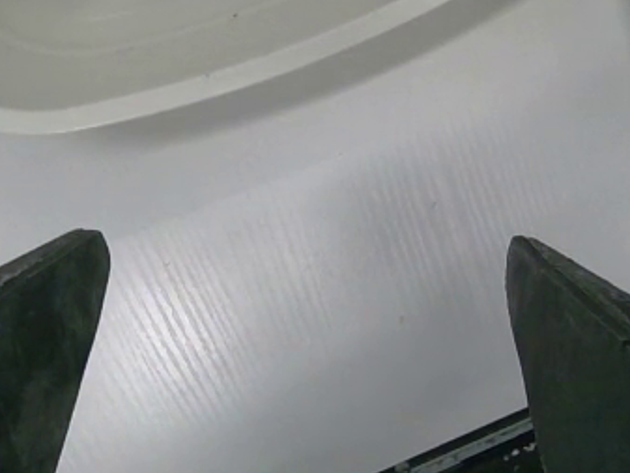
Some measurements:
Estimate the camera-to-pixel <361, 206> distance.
34.4 cm.

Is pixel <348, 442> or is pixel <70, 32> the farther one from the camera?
Pixel <348, 442> is the more distant one.

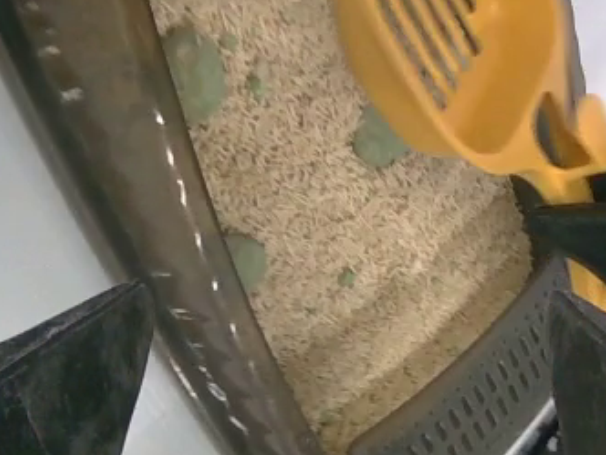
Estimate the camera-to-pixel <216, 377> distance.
27.8 cm.

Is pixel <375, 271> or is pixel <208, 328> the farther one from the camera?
Pixel <375, 271> is the more distant one.

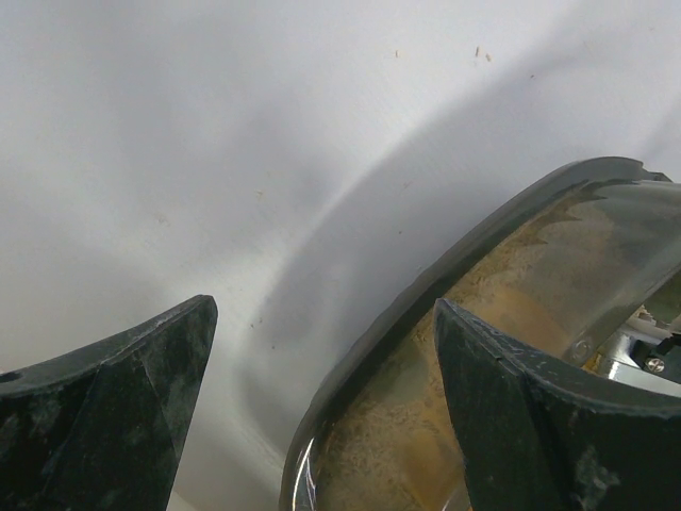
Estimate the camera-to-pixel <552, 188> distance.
20.3 cm.

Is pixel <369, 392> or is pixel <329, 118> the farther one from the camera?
Pixel <329, 118> is the more distant one.

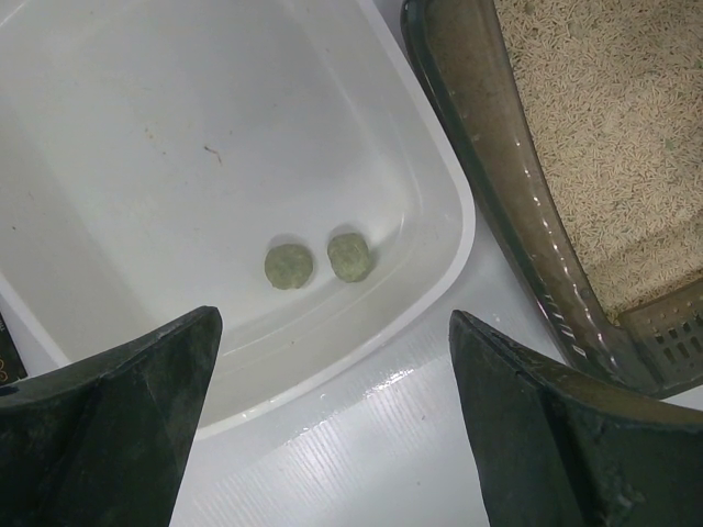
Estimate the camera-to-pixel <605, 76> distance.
32.2 cm.

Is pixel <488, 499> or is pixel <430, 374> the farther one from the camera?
Pixel <430, 374> is the more distant one.

